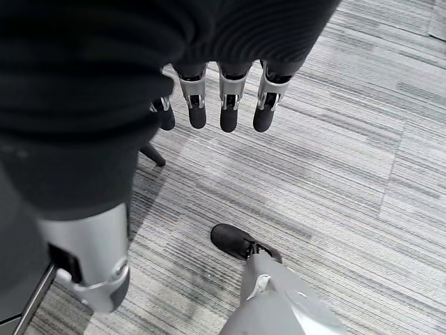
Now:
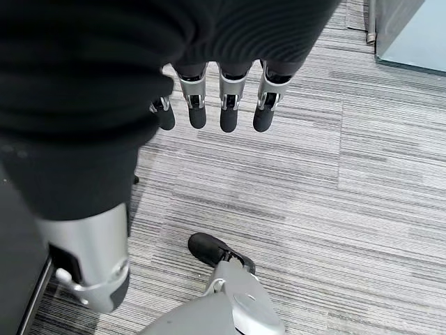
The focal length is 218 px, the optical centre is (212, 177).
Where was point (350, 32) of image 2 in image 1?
[431, 41]
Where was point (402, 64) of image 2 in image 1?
out of view
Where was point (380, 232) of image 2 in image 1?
[412, 274]
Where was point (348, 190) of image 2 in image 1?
[388, 222]
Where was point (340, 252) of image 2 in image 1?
[364, 287]
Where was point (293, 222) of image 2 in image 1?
[319, 244]
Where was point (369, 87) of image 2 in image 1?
[439, 110]
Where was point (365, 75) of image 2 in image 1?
[437, 95]
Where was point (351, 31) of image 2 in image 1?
[432, 40]
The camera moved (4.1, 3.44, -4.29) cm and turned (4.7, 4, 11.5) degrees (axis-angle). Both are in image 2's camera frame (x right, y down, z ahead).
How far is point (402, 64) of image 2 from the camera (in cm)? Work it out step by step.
Same point in image 1: out of view, so can't triangulate
Estimated depth ≈ 72.1 cm
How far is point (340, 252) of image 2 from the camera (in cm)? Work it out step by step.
Same point in image 1: (364, 287)
Lens distortion: small
Corrected for the turn = (364, 287) rotated by (-4.7, -4, -11.5) degrees = (368, 273)
Disparity in x = 368 − 340 = 28 px
Pixels from centre = 368 − 212 = 156 px
Depth = (focal length × move right − pixels from centre × move ahead) ÷ disparity = (218 × 4.1 − 156 × (-4.29)) ÷ 28 = (893.8 − (-669.24)) ÷ 28 = 1563.04 ÷ 28 = 55.8 cm
